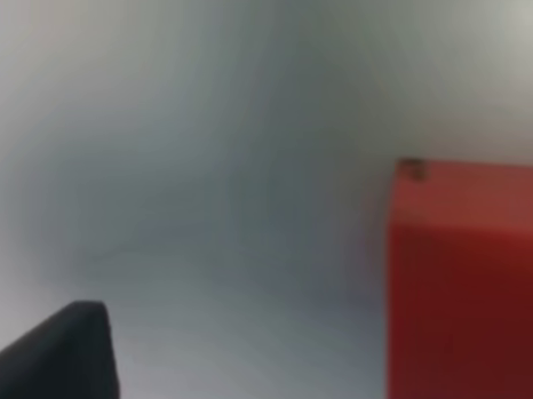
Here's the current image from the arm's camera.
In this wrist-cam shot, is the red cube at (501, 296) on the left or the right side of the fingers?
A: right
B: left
A: right
